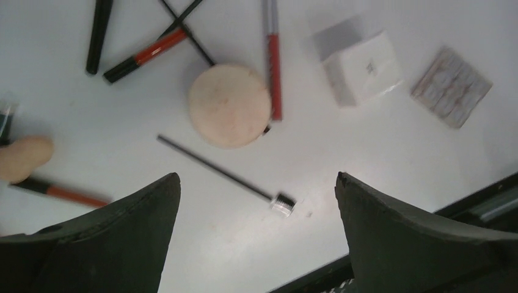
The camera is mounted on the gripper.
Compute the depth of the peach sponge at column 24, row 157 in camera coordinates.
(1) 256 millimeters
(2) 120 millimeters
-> 1
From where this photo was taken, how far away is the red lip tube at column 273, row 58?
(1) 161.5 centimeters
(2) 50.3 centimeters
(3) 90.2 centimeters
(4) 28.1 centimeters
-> 4
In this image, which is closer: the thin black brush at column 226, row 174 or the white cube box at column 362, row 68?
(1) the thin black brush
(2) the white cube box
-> 2
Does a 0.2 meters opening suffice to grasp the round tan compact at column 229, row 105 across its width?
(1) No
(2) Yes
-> 2
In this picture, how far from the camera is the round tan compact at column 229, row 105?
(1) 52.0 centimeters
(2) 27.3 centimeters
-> 2
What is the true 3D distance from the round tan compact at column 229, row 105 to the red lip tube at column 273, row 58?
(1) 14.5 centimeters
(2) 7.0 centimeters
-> 2
